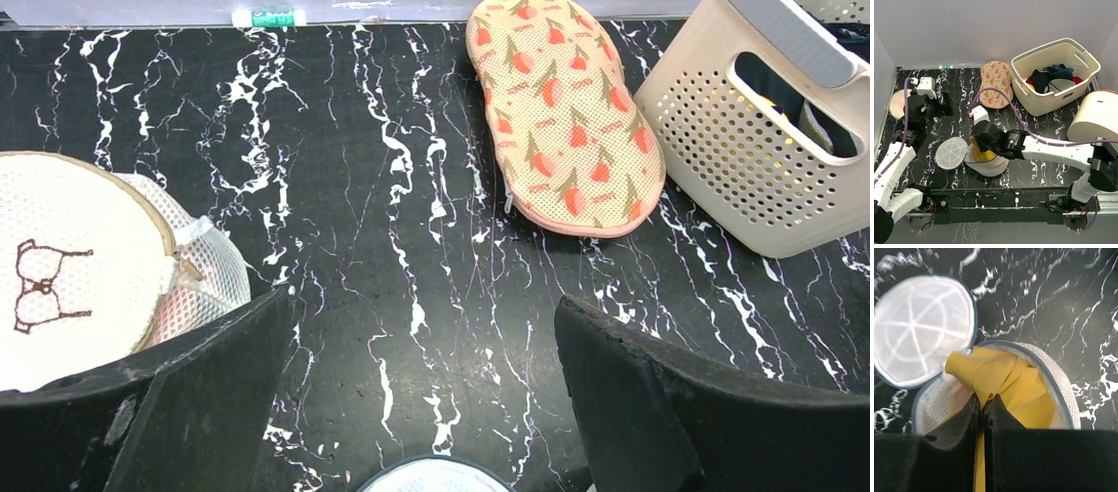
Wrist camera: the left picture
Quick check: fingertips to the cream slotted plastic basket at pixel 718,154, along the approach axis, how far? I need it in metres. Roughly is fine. 0.25 m
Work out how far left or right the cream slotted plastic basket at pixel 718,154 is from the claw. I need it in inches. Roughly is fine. 11 in to the right
